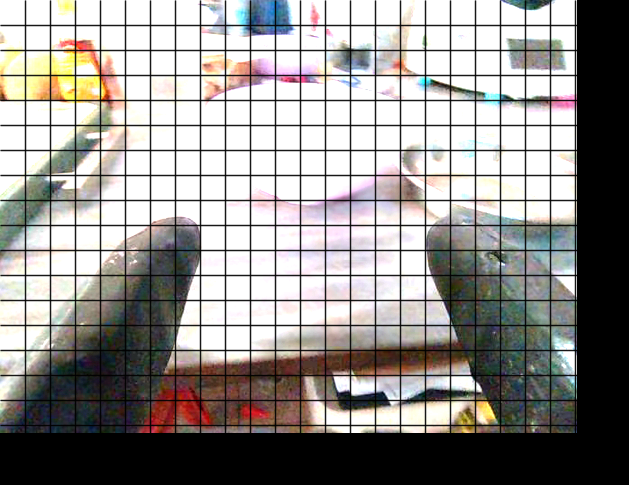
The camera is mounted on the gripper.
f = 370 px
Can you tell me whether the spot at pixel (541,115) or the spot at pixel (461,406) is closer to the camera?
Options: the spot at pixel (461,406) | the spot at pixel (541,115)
the spot at pixel (541,115)
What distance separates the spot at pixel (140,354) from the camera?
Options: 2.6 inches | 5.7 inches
2.6 inches
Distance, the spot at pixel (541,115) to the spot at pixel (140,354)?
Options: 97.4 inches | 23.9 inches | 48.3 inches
23.9 inches
